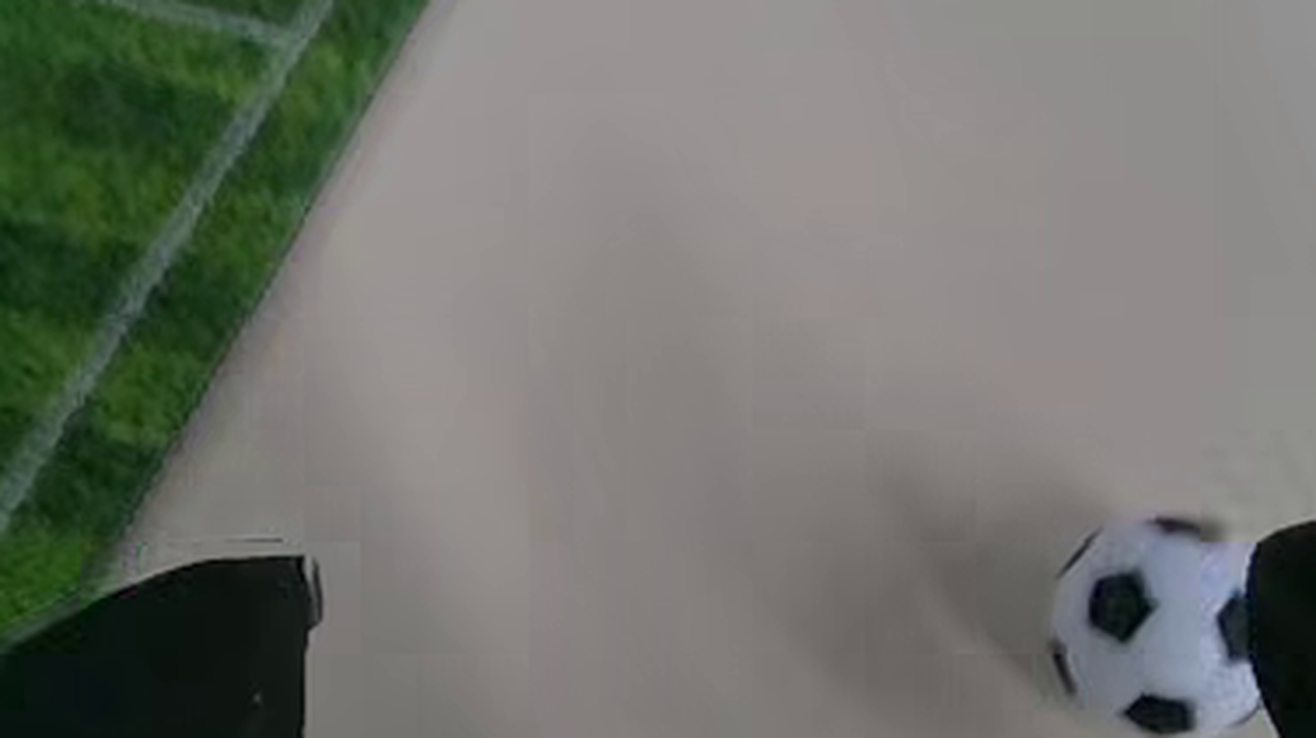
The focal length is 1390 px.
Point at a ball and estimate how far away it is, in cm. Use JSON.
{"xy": [1156, 624], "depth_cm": 13.1}
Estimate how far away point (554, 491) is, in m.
0.160
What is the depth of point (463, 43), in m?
0.189
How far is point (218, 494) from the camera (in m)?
0.155
